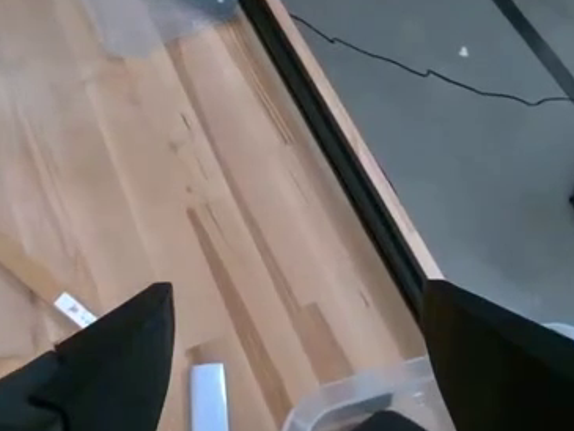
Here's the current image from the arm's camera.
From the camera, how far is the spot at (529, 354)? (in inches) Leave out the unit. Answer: 2.9
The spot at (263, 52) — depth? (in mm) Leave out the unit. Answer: 530
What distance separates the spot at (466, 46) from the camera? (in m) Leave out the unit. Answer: 1.748
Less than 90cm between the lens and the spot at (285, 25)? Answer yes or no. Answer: Yes
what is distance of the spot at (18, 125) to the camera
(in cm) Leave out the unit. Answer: 45.2
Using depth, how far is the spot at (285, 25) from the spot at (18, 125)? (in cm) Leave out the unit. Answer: 28.4
